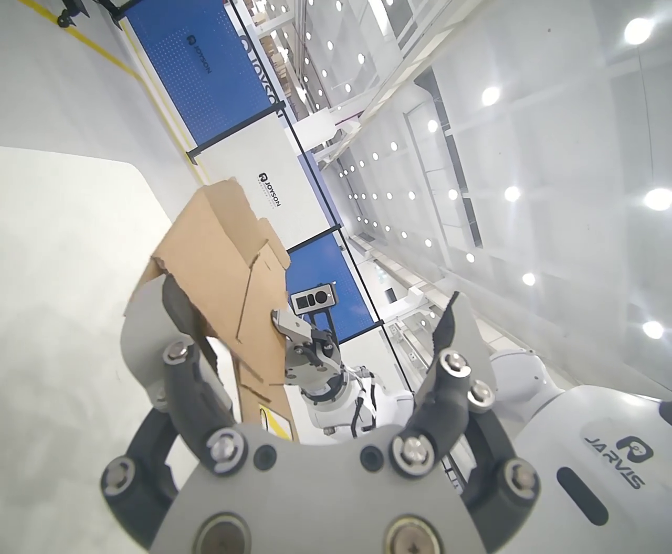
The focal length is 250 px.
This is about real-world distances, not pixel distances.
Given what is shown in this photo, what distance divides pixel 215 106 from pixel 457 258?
529.5 cm

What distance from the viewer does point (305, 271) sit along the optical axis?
3243mm

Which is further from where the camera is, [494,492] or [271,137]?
[271,137]

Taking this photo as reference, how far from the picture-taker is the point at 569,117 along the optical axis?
105.16 inches

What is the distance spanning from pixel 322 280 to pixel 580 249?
3547 millimetres

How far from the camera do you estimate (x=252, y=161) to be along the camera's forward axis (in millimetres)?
2797

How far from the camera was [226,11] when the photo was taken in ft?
7.529

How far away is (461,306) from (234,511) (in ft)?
0.334

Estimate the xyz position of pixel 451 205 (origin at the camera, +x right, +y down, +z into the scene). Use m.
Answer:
(2.657, -1.561, 5.063)

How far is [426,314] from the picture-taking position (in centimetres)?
592.1

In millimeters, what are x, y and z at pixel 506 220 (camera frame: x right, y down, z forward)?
(3101, -1025, 4091)

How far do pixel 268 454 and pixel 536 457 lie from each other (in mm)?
443

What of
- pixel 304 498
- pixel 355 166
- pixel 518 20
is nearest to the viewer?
pixel 304 498

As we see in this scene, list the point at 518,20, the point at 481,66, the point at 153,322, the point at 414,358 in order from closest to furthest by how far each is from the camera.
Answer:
the point at 153,322
the point at 518,20
the point at 481,66
the point at 414,358

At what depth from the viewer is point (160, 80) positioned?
8.130ft

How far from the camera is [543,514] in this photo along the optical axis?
0.268 m

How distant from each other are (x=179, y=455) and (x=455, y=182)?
564.7 centimetres

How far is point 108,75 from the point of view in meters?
1.755

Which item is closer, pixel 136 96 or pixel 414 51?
pixel 136 96

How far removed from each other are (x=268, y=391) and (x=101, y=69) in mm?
2762

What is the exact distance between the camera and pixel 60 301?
0.263 metres

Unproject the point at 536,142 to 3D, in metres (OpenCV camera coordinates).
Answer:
(2.883, -1.861, 3.166)

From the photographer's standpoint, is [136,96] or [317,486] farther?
[136,96]
